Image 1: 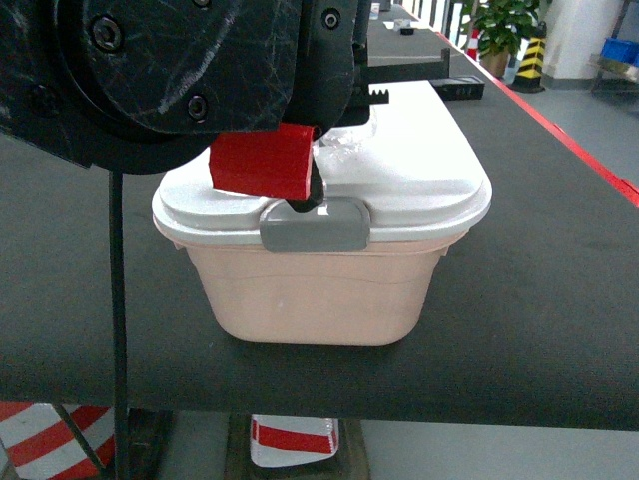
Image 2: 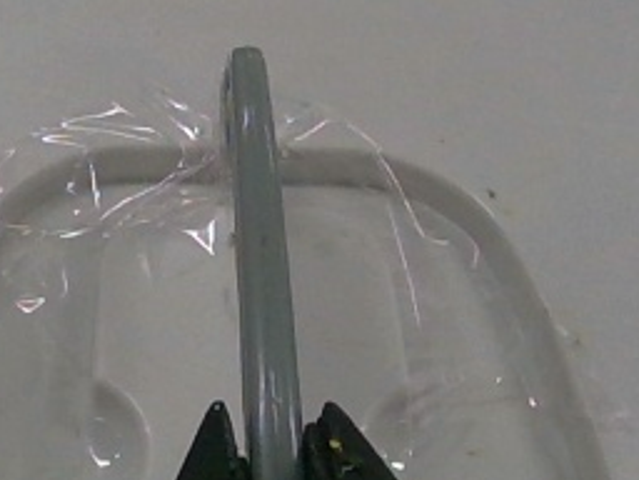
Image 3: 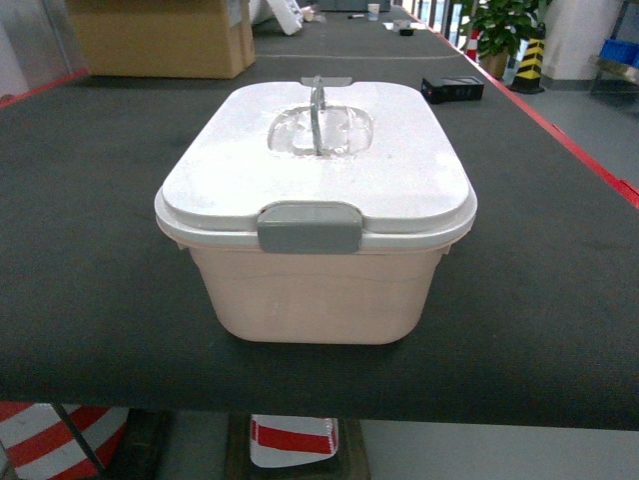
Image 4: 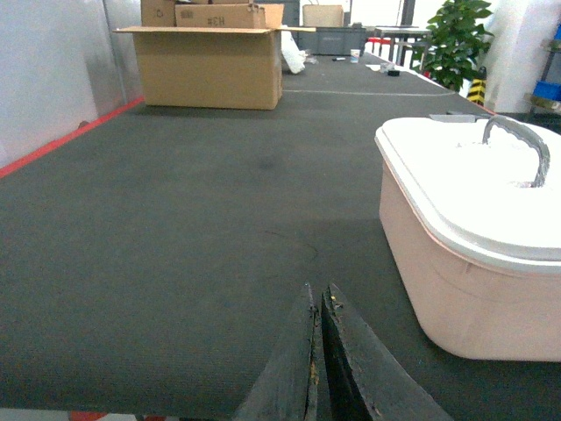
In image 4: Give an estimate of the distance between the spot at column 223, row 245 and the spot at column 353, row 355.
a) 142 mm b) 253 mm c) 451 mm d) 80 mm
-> c
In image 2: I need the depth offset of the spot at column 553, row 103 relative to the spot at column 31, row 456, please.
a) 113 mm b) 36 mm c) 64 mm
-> c
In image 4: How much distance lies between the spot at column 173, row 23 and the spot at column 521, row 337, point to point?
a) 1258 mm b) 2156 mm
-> a
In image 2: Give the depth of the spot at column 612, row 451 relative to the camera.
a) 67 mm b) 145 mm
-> b
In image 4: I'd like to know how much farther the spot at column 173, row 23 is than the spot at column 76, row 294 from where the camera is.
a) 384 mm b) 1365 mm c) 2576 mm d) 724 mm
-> d
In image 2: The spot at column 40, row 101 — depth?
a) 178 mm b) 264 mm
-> a
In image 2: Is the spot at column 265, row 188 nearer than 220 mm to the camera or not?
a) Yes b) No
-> a
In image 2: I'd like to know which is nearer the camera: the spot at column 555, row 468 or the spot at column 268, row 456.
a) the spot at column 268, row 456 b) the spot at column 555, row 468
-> a
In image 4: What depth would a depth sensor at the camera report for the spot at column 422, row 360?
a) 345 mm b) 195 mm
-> a
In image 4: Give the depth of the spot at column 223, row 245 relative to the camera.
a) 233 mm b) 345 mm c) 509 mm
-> c
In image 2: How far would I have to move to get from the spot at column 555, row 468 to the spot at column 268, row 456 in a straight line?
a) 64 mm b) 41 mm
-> a
